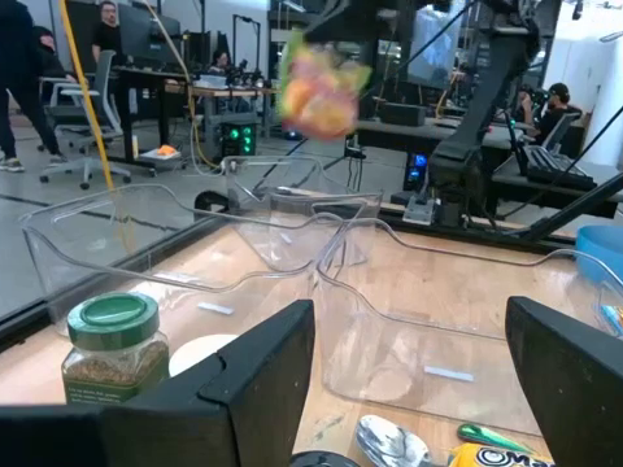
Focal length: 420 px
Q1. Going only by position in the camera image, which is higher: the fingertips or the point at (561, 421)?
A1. The fingertips are higher in the camera image.

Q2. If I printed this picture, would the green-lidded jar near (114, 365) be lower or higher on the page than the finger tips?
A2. In the picture, the green-lidded jar near (114, 365) appears lower than the finger tips.

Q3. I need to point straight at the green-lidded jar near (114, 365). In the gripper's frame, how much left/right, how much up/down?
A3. It's 150 millimetres to the left and 89 millimetres down in the gripper's frame.

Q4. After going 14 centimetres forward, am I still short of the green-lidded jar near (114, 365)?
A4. no

